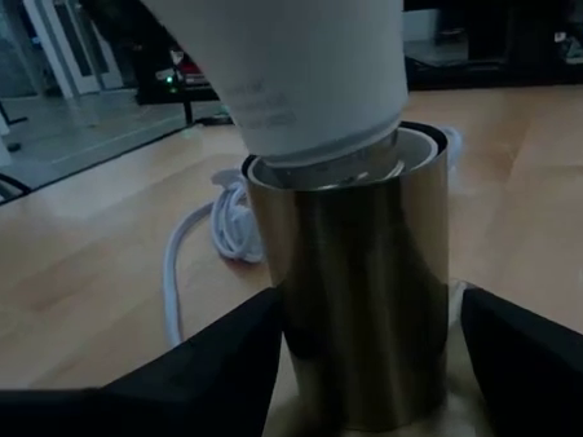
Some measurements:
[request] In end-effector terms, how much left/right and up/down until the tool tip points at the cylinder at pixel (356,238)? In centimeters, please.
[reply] left 0.6cm and up 2.7cm
